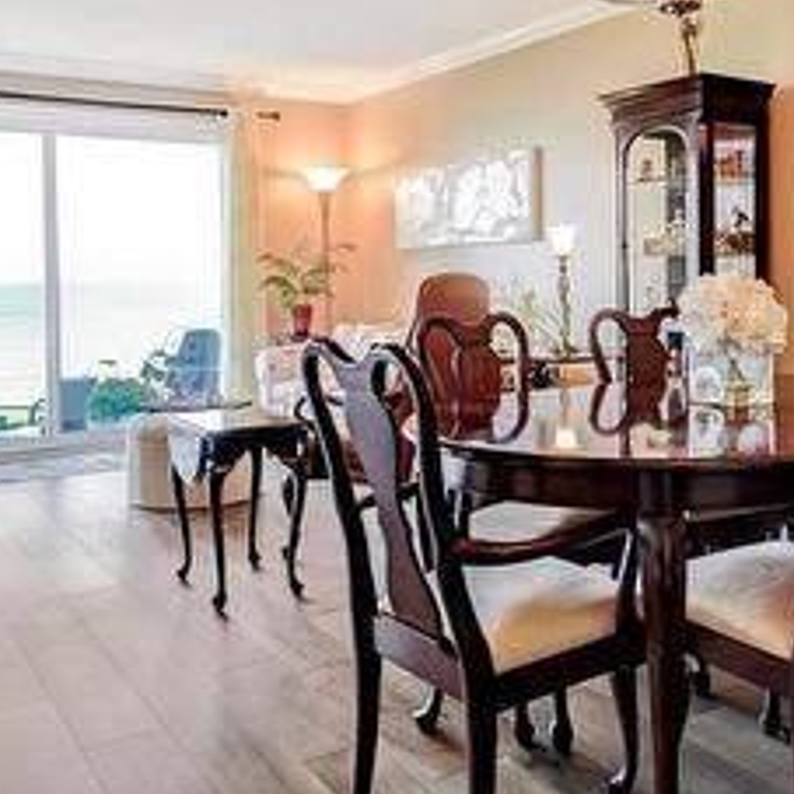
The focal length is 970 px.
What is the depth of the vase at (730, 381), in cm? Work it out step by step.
Endpoints: (685, 377), (775, 377)
Real size ≈ 21.9 cm
Size in pixels = 775 − 685 = 90 px
Depth = focal length × real size / size in pixels = 970 × 21.9 / 90 = 236.0 cm
